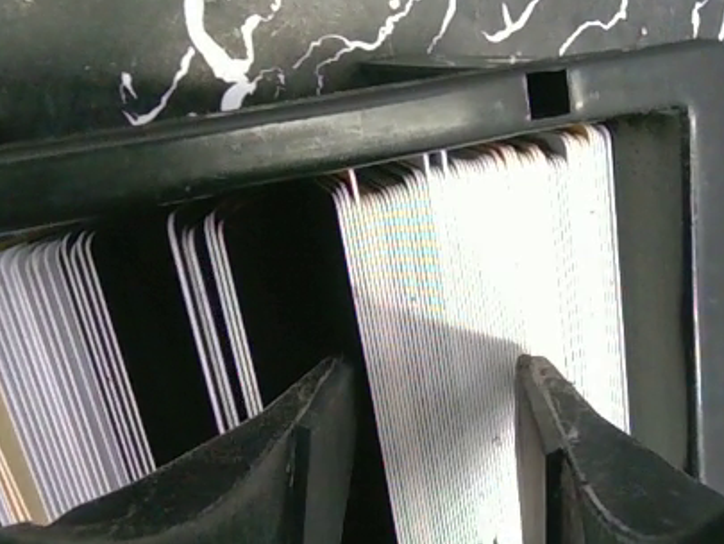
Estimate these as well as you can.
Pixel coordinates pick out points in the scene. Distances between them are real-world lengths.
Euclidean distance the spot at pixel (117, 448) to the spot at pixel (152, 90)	7.7 cm
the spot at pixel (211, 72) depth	17.6 cm
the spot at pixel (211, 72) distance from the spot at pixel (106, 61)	2.1 cm
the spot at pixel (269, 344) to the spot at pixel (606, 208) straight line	6.6 cm
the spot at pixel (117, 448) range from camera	13.8 cm
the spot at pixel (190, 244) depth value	12.8 cm
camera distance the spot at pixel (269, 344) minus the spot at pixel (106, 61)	-3.2 cm
